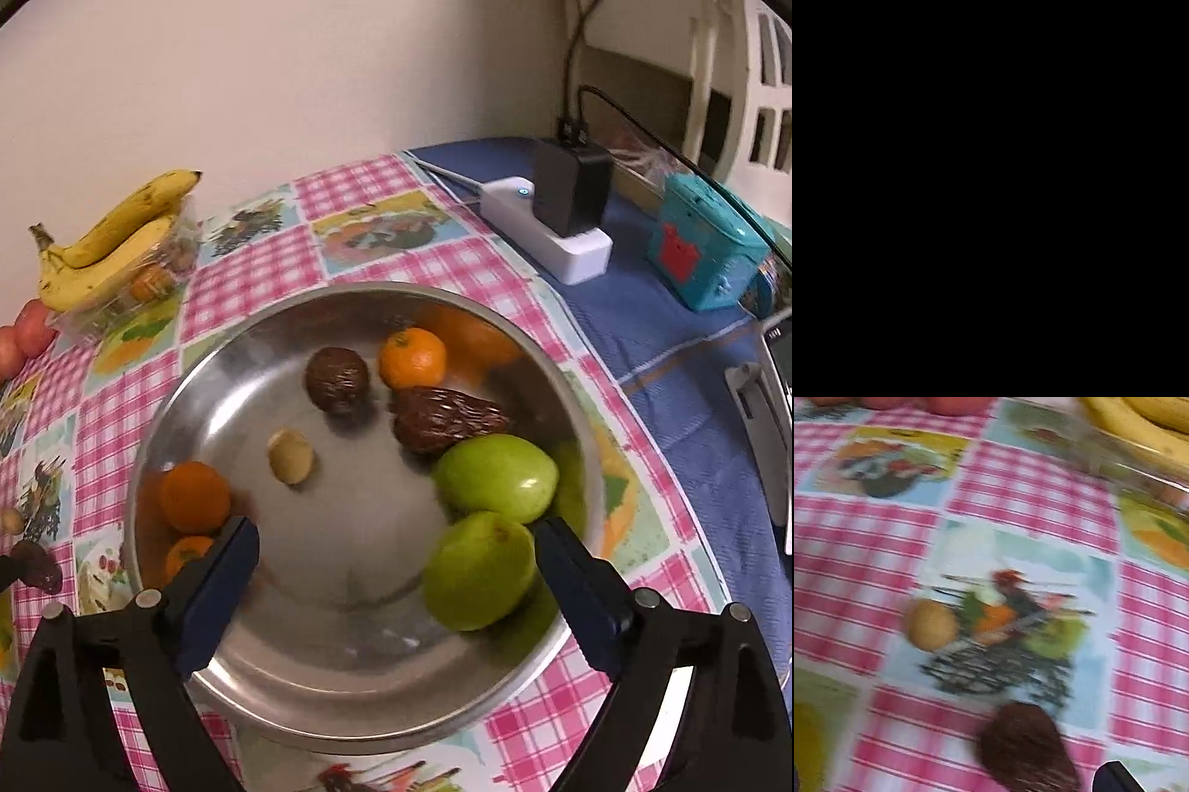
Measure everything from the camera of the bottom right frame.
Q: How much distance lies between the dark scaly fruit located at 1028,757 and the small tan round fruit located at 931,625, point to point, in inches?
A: About 3.0 inches.
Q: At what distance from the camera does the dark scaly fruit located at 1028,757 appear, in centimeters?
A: The camera is 13.0 centimeters from the dark scaly fruit located at 1028,757.
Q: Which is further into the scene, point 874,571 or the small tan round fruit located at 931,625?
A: Point 874,571 is more distant.
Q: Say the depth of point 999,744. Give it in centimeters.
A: I'd say 13.3 centimeters.
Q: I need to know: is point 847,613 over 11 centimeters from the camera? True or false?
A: True.
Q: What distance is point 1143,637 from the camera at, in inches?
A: Point 1143,637 sits about 8.1 inches away.
